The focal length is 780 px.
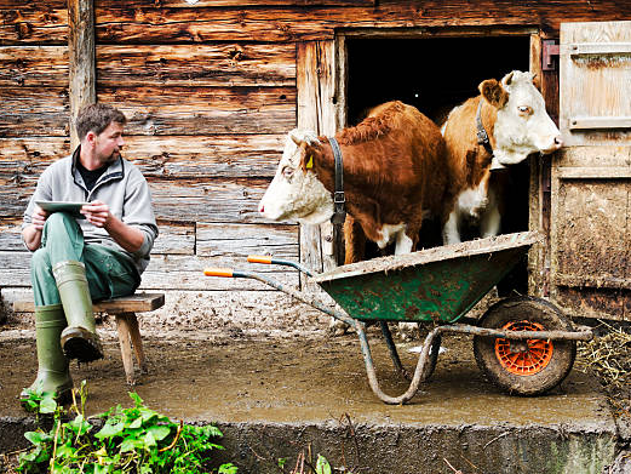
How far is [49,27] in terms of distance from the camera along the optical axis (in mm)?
5773

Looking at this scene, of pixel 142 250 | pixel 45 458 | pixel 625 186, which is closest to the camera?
pixel 45 458

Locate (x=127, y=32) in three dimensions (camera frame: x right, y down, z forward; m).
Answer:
(-1.39, -1.51, 5.72)

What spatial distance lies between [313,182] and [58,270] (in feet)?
5.90

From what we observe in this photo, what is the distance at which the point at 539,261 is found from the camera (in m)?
5.53

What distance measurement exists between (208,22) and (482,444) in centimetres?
370

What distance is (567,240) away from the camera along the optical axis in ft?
17.3

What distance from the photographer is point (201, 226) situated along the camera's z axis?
5.79m

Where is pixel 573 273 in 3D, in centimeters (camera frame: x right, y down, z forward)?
(173, 24, 525)

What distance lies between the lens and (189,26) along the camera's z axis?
18.6 ft

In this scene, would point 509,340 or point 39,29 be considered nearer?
point 509,340

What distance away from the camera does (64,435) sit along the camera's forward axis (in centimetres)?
338

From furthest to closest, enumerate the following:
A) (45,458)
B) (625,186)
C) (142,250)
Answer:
1. (625,186)
2. (142,250)
3. (45,458)

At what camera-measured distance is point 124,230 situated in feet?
12.6

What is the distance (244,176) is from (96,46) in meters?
1.47

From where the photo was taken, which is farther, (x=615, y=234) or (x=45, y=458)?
(x=615, y=234)

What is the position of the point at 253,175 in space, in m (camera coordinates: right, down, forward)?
(-0.45, -0.45, 5.71)

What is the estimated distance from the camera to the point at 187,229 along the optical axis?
5812 millimetres

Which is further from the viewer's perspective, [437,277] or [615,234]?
[615,234]

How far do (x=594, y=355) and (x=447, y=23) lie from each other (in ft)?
8.04

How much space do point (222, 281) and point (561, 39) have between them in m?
2.93

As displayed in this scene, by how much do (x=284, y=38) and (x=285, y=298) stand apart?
1.90 metres

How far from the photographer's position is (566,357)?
362cm
